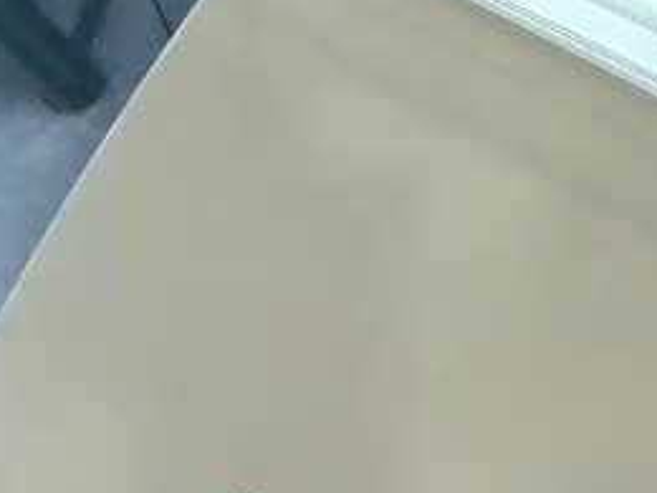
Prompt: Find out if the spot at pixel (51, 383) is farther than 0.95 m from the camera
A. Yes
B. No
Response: B.

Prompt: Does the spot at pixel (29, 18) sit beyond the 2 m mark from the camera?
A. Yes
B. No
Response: B.

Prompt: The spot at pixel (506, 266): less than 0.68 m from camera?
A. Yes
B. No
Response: A.

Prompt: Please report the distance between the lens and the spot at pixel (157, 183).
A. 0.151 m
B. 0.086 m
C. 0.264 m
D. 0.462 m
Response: D.

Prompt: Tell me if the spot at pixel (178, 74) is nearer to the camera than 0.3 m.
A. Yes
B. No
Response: B.

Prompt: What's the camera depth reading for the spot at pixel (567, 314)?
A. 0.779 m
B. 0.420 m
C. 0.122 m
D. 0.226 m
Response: B.

